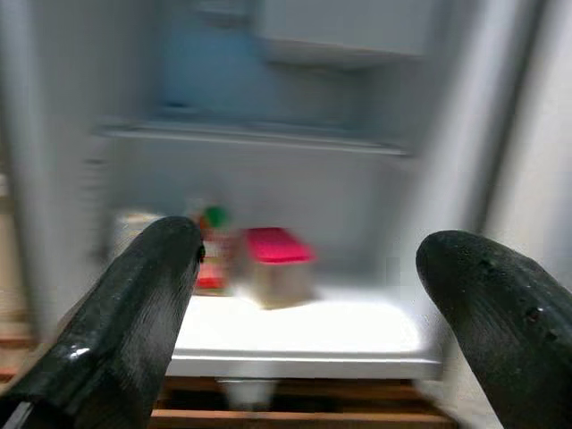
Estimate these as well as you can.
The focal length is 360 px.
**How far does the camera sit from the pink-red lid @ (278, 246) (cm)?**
42.0 cm.

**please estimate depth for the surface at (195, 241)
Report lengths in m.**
0.094 m.

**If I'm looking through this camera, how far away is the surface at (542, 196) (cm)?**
23.2 cm.

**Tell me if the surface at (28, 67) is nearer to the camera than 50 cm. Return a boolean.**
True

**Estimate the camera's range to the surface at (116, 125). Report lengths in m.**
0.401 m.

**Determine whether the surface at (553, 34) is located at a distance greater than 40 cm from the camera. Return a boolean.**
False

